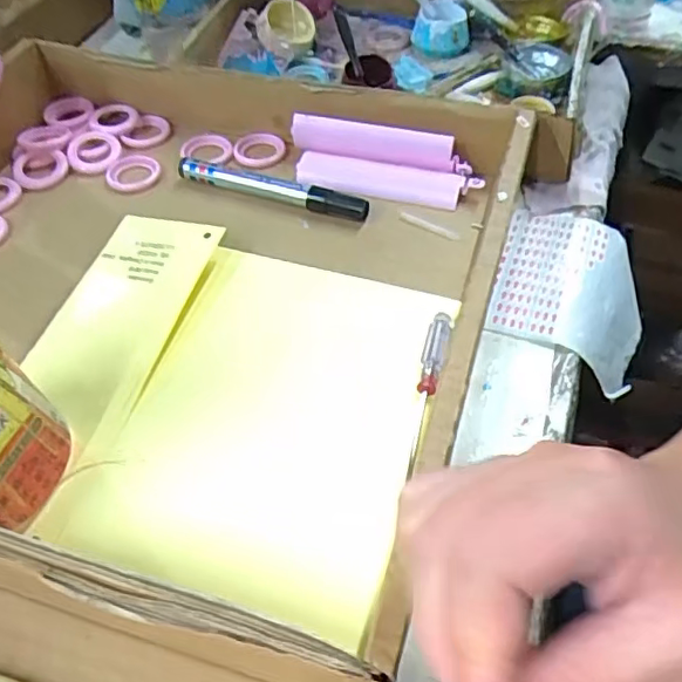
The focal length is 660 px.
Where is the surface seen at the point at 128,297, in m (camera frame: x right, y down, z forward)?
(-0.122, -0.025, 0.379)

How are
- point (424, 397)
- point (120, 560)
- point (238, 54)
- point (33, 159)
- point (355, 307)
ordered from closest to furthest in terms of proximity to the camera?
1. point (120, 560)
2. point (424, 397)
3. point (355, 307)
4. point (33, 159)
5. point (238, 54)

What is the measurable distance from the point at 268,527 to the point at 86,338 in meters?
0.151

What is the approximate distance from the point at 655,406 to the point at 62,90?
814mm

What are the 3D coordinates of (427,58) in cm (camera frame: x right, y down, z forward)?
(7.0, -23.1, 53.8)

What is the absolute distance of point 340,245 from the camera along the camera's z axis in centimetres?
42.2

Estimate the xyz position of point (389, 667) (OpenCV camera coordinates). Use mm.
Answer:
(16, 108, 216)

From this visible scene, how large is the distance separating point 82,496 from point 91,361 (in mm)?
76

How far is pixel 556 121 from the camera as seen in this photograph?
41.4 centimetres

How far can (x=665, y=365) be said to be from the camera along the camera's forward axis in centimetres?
91.6

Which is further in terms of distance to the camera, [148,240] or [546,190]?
[546,190]

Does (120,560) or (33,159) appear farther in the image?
(33,159)

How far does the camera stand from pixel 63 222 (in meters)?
0.439

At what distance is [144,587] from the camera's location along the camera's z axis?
0.238m

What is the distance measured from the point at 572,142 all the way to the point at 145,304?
0.939 feet

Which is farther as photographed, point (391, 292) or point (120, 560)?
point (391, 292)

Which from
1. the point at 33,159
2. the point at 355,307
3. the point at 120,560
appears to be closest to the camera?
the point at 120,560

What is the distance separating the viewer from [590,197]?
444mm

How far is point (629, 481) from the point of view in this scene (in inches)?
6.49

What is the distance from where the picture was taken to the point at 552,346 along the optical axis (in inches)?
14.46

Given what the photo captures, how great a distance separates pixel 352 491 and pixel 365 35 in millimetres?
425

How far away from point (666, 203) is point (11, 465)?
30.11 inches

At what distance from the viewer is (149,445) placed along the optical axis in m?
0.331
